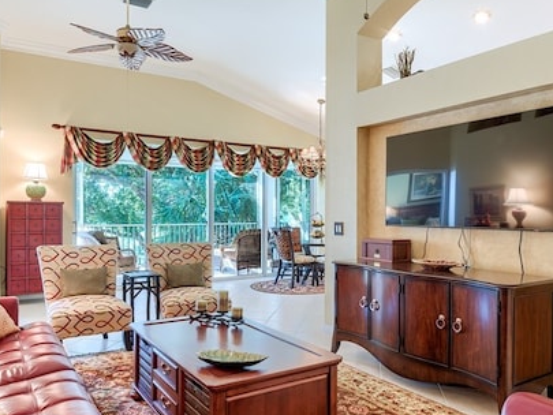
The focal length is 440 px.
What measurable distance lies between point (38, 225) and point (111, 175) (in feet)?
4.83

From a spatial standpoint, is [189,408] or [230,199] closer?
[189,408]

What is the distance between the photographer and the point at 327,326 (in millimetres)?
4597

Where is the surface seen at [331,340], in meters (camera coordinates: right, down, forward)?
(0.52, 1.30, 4.27)

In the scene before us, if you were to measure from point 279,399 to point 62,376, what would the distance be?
3.52 ft

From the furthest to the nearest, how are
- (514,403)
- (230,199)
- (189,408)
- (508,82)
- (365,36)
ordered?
1. (230,199)
2. (365,36)
3. (508,82)
4. (189,408)
5. (514,403)

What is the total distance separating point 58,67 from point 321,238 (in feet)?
17.3

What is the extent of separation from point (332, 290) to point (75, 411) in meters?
3.07

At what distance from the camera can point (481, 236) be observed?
3.50 meters

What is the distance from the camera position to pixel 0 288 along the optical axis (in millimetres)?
5545

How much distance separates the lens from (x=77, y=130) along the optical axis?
6314 millimetres

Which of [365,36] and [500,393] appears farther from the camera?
[365,36]

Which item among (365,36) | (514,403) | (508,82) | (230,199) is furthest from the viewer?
(230,199)

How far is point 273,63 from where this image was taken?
6506 mm

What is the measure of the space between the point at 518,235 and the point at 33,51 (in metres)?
6.37

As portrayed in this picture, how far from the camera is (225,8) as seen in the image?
5.04m

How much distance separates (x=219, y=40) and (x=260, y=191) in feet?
10.9

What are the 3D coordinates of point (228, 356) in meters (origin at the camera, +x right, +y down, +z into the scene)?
(-0.24, 0.75, 2.16)

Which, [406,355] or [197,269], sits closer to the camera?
[406,355]

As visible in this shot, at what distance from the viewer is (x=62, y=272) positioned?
3.86 meters

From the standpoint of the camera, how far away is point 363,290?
365cm

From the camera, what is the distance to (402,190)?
3.94 metres

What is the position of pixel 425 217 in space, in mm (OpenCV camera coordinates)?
(1226, 90, 3741)
